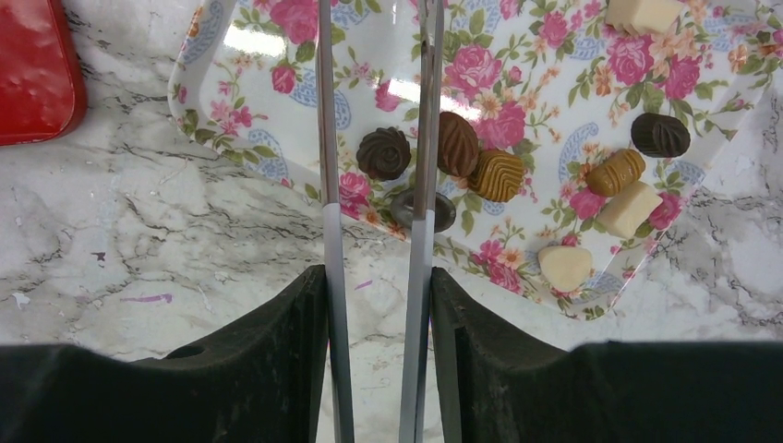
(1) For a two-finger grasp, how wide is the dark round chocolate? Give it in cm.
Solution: 2.8 cm
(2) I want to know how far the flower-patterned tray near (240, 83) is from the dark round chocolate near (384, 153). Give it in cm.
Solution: 7.9 cm
